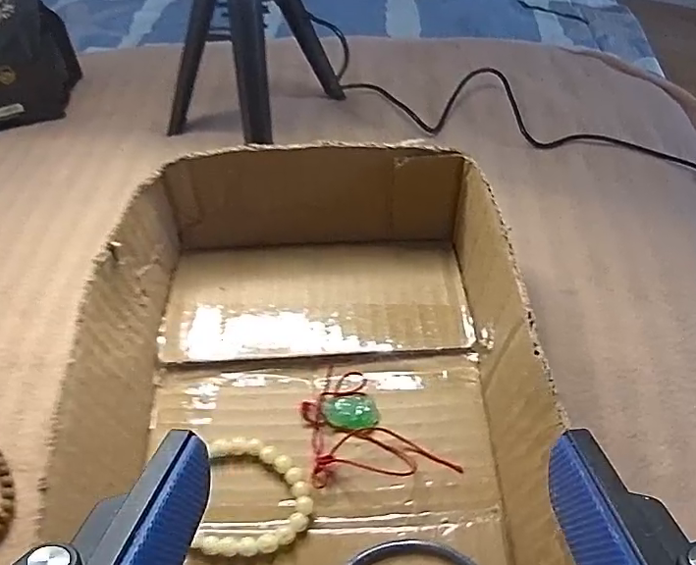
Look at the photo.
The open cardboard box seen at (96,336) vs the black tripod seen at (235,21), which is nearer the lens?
The open cardboard box
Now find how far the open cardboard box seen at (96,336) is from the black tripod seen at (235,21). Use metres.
0.201 m
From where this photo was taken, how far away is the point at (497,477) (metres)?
0.243 m
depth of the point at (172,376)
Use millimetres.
282 mm
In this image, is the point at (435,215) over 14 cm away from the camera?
Yes
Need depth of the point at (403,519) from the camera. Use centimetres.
23.2 cm
